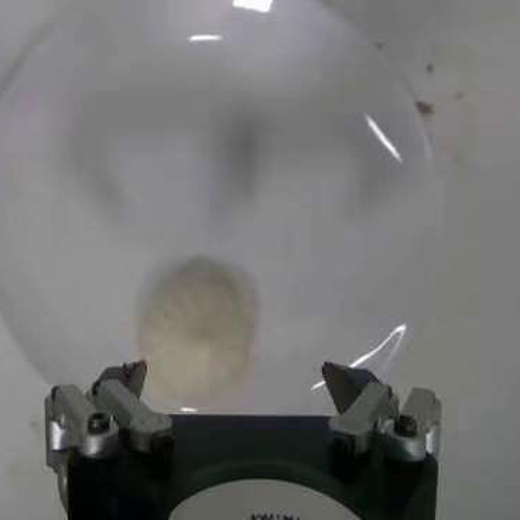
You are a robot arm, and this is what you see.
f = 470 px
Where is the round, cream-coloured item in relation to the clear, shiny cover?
Under the clear cover
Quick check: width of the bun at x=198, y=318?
3.3 in
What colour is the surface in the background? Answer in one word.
White
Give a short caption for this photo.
Gripper facing a pale round item beneath a clear cover
